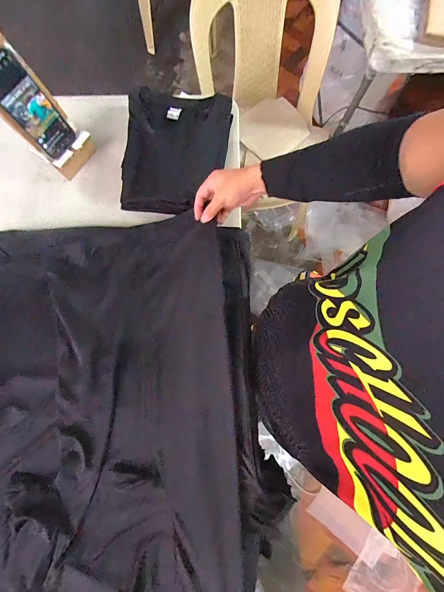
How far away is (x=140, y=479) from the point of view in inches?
18.78

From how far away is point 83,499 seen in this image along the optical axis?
0.471 m

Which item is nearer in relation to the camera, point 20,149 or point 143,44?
point 20,149

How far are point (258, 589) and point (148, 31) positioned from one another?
2.825 metres

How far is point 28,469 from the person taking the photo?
0.475 meters

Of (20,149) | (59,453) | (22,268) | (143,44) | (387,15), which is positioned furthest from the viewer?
(143,44)

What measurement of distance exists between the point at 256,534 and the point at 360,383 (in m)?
0.419

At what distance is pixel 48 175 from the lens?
0.644m

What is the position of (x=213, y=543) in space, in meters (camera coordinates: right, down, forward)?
(-0.016, 0.427, 0.449)

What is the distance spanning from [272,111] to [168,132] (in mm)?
632

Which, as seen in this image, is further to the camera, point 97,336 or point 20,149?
point 20,149

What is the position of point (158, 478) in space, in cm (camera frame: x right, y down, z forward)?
(-11.7, 33.7, 48.1)

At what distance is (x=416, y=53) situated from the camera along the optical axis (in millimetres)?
758

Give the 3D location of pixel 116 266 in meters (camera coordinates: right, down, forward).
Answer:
(-0.221, -0.059, 0.560)

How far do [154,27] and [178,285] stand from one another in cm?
198.4

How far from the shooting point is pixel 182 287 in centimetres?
60.3

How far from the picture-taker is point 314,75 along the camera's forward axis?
113.0 centimetres

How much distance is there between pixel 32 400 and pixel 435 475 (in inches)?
23.72

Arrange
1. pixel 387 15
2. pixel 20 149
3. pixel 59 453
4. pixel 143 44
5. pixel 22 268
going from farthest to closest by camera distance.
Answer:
pixel 143 44 → pixel 387 15 → pixel 20 149 → pixel 22 268 → pixel 59 453

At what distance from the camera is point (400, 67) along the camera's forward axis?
2.607 feet

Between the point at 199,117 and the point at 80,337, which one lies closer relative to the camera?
the point at 80,337

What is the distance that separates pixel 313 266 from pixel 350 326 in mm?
1249

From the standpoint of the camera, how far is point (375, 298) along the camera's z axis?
0.736ft
